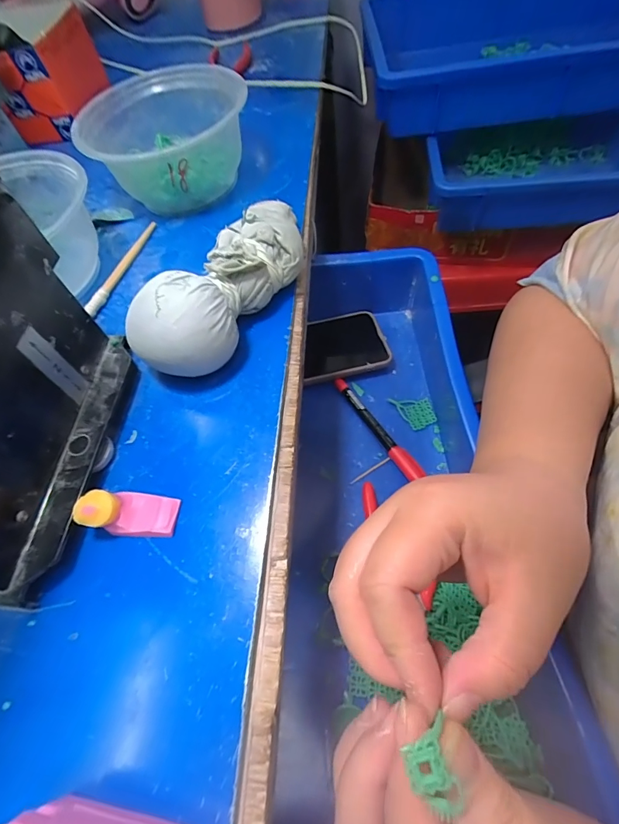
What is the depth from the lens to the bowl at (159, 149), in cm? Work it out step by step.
Opposite edges: (71, 139), (241, 139)
Physical span across the line of sight ≈ 14.0 cm
Span in the image = 241 − 71 = 170 px
Focal length ≈ 400 px
Depth = focal length × physical span ÷ span in the image = 400 × 14.0 ÷ 170 = 32.9 cm
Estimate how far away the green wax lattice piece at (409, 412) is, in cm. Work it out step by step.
Opposite edges: (390, 398), (419, 431)
Physical span across the line of sight ≈ 4.1 cm
Span in the image = √((419 − 390)² + (431 − 398)²) = 44 px
Depth = focal length × physical span ÷ span in the image = 400 × 4.1 ÷ 44 = 37.3 cm
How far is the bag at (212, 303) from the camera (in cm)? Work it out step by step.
Opposite edges: (144, 362), (294, 214)
Physical span across the line of sight ≈ 13.4 cm
Span in the image = √((294 − 144)² + (362 − 214)²) = 211 px
Depth = focal length × physical span ÷ span in the image = 400 × 13.4 ÷ 211 = 25.4 cm
